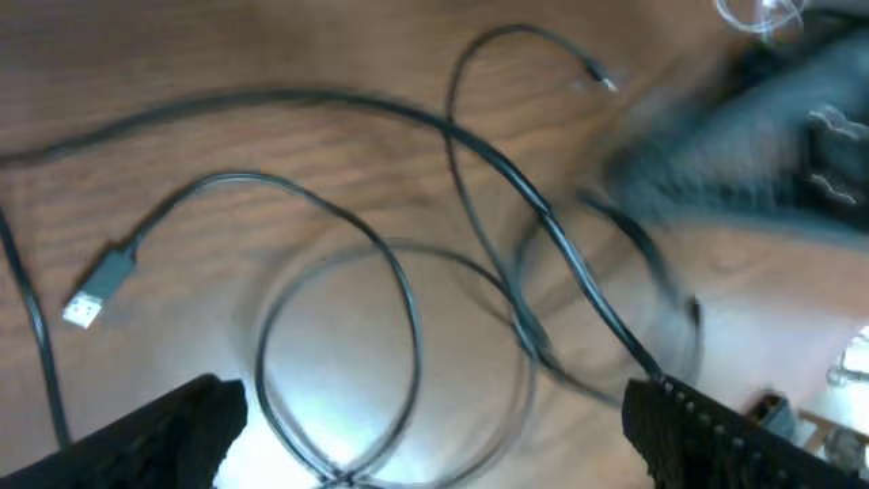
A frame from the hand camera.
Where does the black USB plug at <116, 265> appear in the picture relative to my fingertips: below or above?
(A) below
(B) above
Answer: B
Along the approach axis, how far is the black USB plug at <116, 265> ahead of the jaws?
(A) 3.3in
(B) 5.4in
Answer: B
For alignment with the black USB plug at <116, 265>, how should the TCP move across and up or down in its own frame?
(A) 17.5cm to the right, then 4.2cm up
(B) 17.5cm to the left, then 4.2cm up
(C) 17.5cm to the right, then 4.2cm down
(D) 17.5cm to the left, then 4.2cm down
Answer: D
